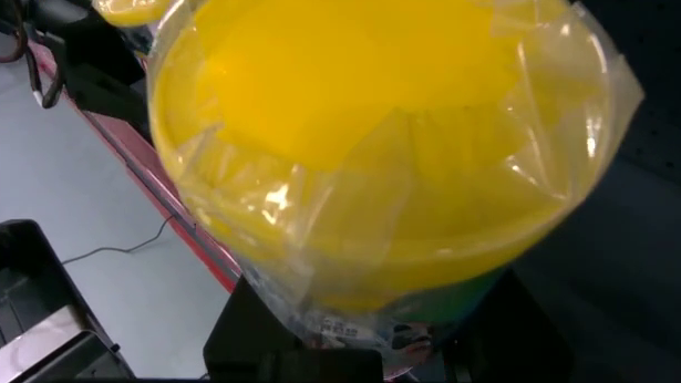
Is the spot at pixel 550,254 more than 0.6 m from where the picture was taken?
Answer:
No.
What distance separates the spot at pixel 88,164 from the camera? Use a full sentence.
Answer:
The distance between the lens and the spot at pixel 88,164 is 162 cm.
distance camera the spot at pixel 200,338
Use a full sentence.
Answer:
The distance from the camera to the spot at pixel 200,338 is 118 cm.
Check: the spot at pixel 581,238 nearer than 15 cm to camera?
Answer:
No.
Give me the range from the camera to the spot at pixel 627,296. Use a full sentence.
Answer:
The spot at pixel 627,296 sits 27 cm from the camera.
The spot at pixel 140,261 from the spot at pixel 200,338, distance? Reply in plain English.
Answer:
Straight-line distance, the spot at pixel 140,261 to the spot at pixel 200,338: 41 cm.
